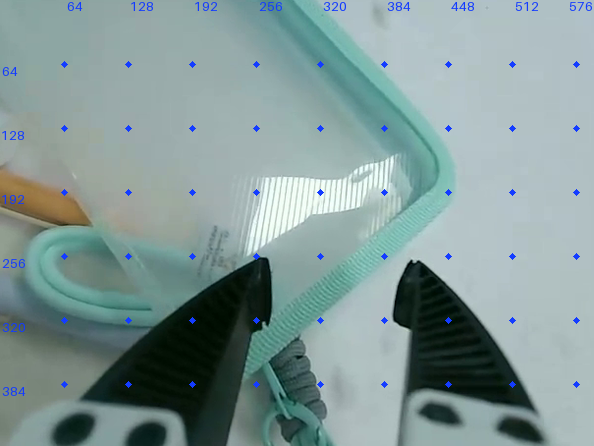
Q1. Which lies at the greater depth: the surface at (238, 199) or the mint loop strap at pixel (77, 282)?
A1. The surface at (238, 199).

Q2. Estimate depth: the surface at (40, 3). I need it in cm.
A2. 20.4 centimeters.

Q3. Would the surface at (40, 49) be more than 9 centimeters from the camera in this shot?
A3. Yes.

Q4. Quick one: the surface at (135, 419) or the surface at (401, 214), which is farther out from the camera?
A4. The surface at (401, 214).

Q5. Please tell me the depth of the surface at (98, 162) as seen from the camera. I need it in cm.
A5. 18.3 centimeters.

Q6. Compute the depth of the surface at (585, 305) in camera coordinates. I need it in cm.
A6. 19.6 centimeters.

